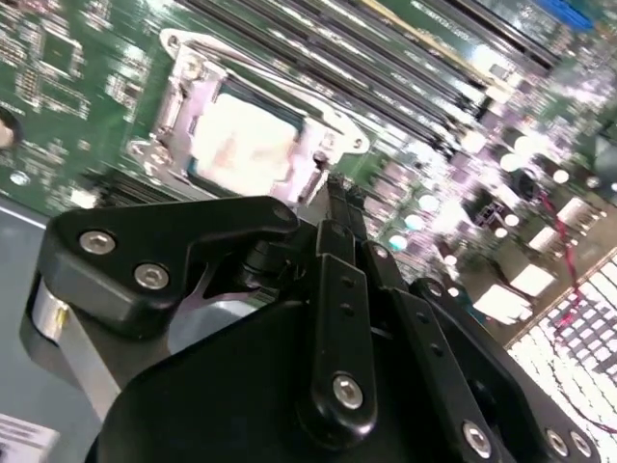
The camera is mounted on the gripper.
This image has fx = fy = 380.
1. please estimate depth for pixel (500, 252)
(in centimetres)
It's roughly 20 centimetres from the lens.
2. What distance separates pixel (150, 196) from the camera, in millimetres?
Maybe 202 millimetres.
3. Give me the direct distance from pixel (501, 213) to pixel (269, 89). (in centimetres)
Just about 13 centimetres.
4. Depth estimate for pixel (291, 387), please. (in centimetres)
The depth is 7 centimetres.
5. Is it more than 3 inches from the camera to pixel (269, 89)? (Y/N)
Y
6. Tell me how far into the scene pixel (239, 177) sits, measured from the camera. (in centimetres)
19 centimetres.
